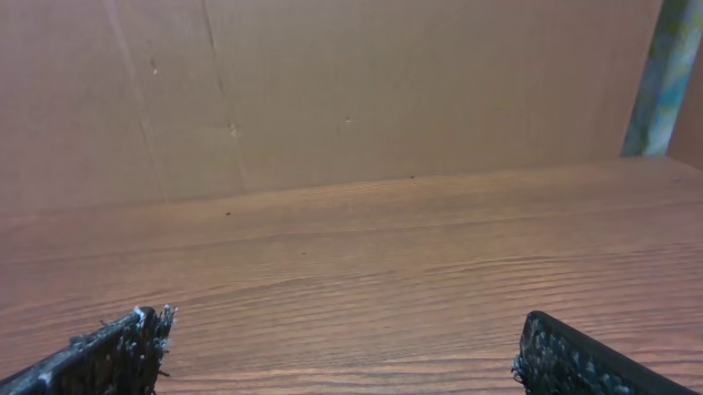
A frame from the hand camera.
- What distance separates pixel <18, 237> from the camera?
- 568 millimeters
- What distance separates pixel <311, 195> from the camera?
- 603 millimeters
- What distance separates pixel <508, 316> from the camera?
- 329 millimeters
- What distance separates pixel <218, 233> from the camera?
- 519 millimeters
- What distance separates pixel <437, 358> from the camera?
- 296 millimeters
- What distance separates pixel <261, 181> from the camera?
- 634 millimeters
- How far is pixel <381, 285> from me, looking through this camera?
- 385 millimeters
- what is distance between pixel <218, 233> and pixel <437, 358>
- 354 millimeters
